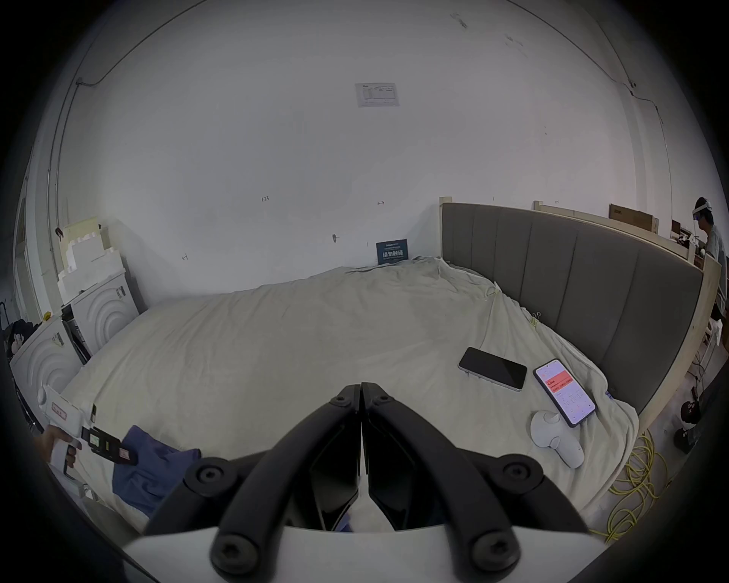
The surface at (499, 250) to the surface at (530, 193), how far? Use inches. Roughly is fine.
41 in.
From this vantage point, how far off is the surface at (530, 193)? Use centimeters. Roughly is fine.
112 cm.
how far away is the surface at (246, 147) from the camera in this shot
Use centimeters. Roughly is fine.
88 cm.
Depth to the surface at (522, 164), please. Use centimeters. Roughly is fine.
104 cm.
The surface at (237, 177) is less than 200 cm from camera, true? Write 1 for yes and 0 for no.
1
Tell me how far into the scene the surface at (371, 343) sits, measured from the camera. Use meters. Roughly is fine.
0.54 m.
